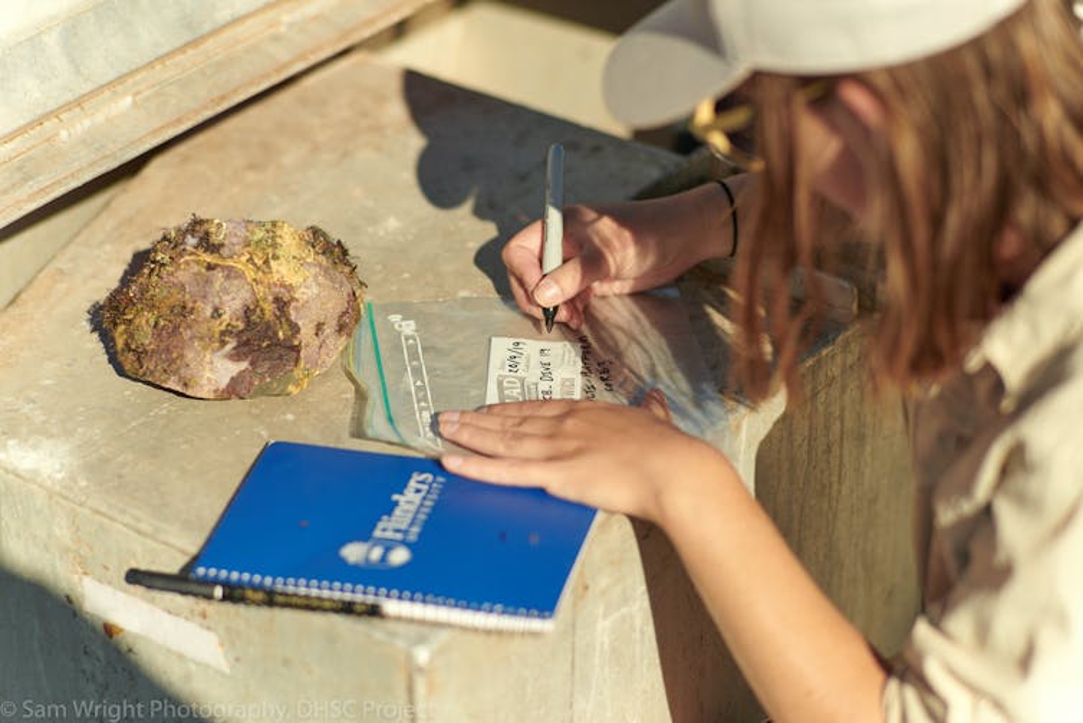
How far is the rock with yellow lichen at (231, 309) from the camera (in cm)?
165.2
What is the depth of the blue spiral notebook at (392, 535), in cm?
152.9
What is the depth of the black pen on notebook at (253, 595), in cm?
150.0
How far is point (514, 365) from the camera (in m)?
1.70
